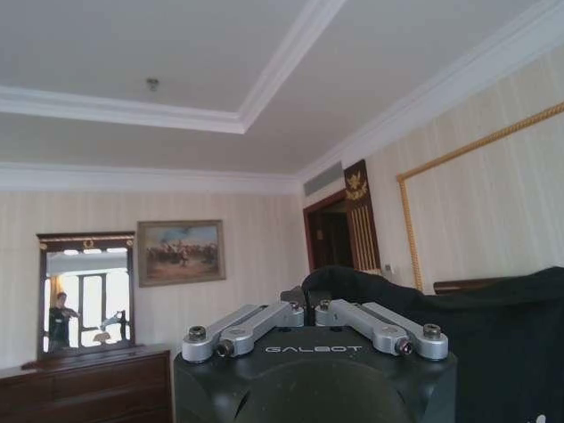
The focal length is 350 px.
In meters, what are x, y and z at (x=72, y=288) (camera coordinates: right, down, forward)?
(-1.723, 0.638, 2.874)

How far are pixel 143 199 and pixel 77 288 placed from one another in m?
0.94

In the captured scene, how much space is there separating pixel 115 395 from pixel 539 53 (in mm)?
3335

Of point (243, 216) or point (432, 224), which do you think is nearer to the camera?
point (432, 224)

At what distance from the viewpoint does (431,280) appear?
7.736ft

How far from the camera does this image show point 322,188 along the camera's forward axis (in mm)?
3618

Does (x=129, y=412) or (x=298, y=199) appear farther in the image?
(x=298, y=199)

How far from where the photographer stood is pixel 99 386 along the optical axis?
2.44 m

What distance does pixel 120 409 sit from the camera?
245.6 centimetres

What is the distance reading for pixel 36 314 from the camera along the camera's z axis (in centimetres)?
276.6

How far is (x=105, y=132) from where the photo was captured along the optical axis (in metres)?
2.57

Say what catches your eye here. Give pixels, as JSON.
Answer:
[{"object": "T-shirt", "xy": [496, 345]}]

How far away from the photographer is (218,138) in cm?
286.7

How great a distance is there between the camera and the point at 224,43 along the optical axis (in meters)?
1.94

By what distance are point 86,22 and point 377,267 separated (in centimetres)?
246.9

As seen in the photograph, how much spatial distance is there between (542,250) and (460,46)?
47.59 inches

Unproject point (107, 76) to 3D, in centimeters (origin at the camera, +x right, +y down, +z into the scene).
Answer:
(-105.0, -81.5, 211.4)

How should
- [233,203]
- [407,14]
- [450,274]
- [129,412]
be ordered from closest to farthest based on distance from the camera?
[407,14] → [450,274] → [129,412] → [233,203]
